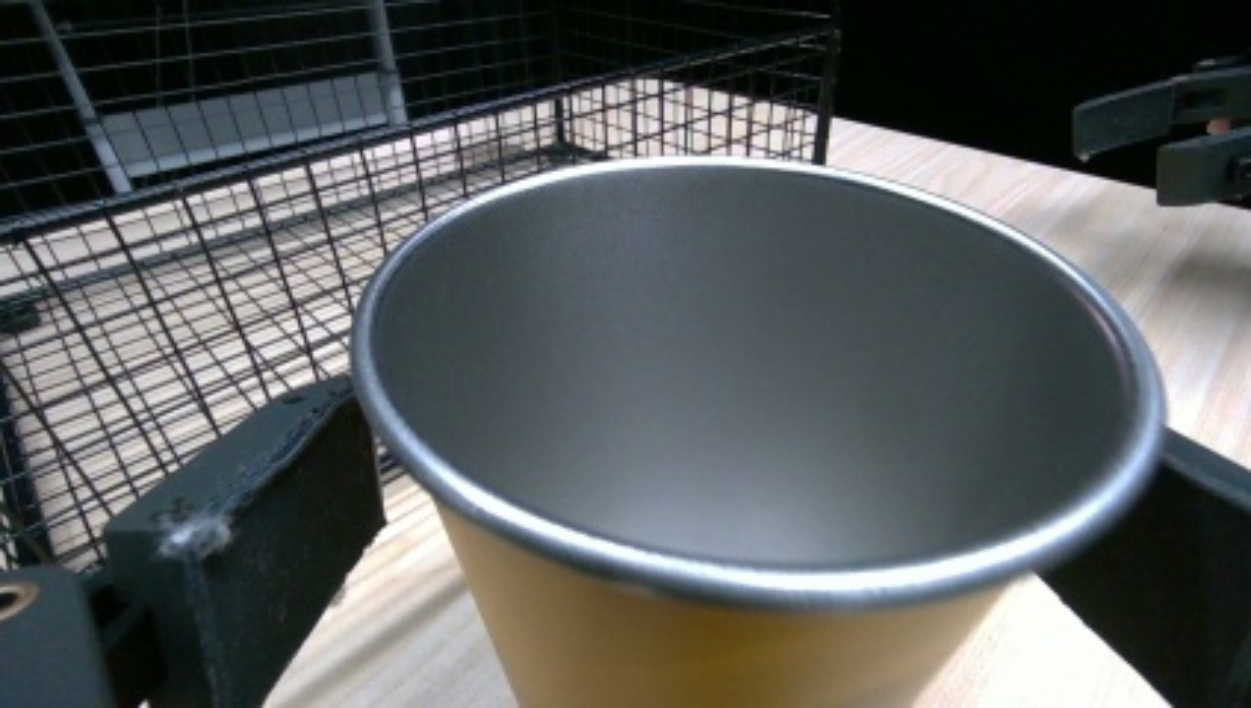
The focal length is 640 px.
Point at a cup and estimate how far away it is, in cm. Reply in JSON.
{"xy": [759, 443], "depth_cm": 12.6}
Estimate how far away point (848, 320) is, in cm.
11.0
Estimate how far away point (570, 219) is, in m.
0.107
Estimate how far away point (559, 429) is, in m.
0.118
